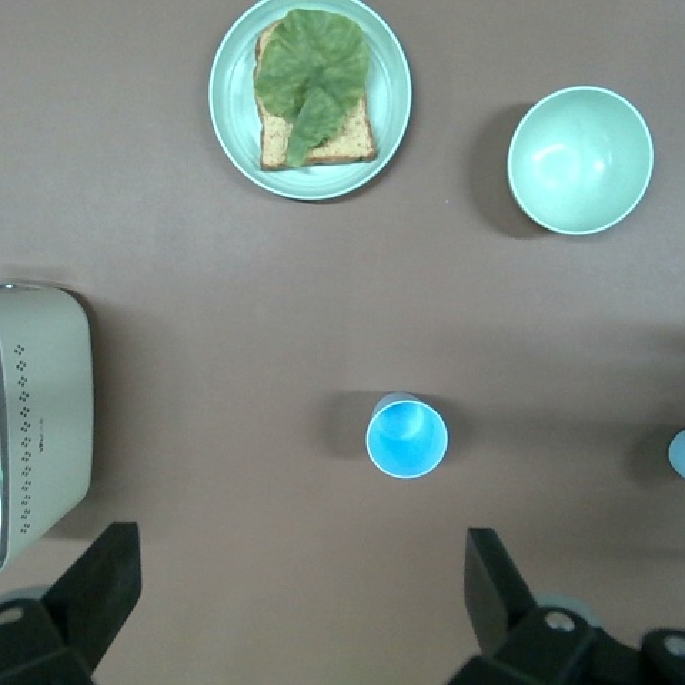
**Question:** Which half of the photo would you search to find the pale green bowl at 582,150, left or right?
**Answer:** right

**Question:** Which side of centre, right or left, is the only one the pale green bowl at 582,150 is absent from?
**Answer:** left

